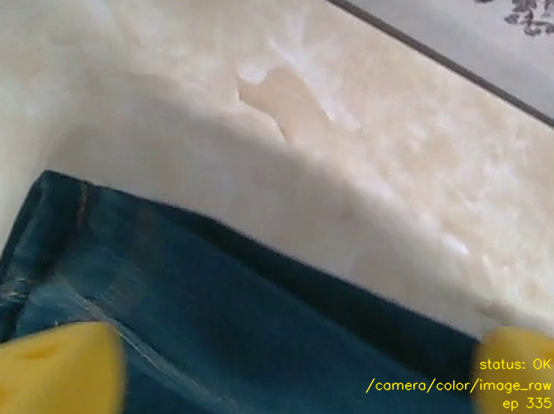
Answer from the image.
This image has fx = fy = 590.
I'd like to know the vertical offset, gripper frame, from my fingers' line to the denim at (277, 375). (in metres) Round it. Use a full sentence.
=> According to the wrist camera, the denim at (277, 375) sits relative to the claw's center line at 0.11 meters down.
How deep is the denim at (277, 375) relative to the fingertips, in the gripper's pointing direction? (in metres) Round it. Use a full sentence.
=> The axial distance from the jaws to the denim at (277, 375) is 0.09 meters.
